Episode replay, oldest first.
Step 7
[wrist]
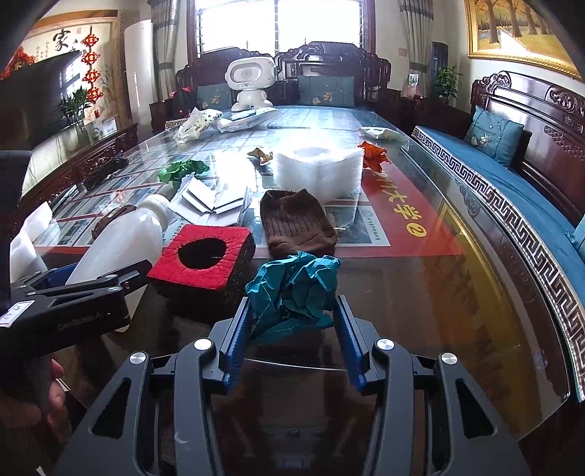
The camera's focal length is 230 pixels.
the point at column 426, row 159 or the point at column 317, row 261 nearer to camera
Going with the point at column 317, row 261.
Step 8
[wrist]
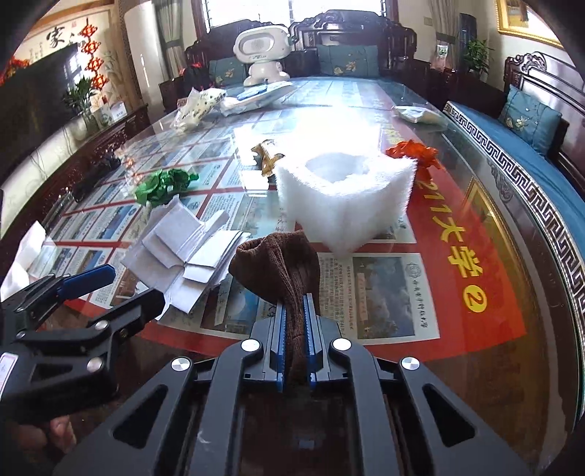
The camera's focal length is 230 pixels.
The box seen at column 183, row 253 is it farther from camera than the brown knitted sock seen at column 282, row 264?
yes
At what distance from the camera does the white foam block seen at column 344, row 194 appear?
Somewhere near 0.133 m.
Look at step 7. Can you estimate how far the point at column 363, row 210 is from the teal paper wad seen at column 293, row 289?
That's roughly 0.171 m.
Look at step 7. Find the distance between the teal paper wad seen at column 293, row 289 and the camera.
The depth is 0.108 m.
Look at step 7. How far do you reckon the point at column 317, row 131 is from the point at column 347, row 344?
Roughly 0.582 m.
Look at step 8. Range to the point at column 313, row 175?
Roughly 0.153 m.
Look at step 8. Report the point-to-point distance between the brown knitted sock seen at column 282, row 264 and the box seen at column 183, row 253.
approx 0.092 m
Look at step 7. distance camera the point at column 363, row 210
I'd say 0.245 m.
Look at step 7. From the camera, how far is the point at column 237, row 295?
Its depth is about 0.151 m.
